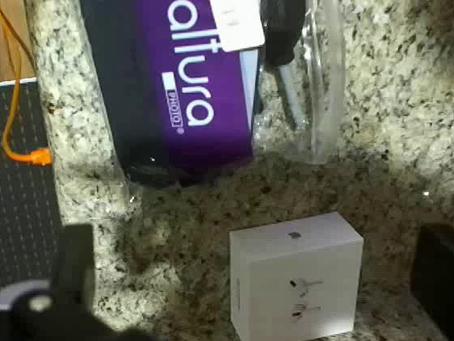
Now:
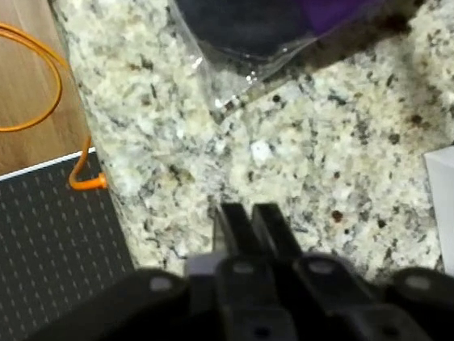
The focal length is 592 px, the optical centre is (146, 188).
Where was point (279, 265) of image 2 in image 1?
on the gripper
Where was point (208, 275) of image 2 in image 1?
on the gripper
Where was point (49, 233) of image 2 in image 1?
out of view
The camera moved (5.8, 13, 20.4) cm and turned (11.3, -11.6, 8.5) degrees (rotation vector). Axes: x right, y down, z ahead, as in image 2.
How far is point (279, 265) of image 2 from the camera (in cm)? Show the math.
Match in image 1: it moves with the camera, so can't triangulate
Estimated depth ~ 14.3 cm
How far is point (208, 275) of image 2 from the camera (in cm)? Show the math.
Match in image 1: it moves with the camera, so can't triangulate
Estimated depth ~ 12.6 cm
